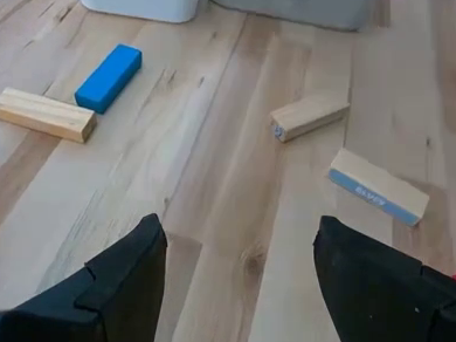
Best lateral move for the gripper to clear the tan bar at (43, 114): right.
For horizontal centring in the image, the blue bar at (108, 76) has to move to the right.
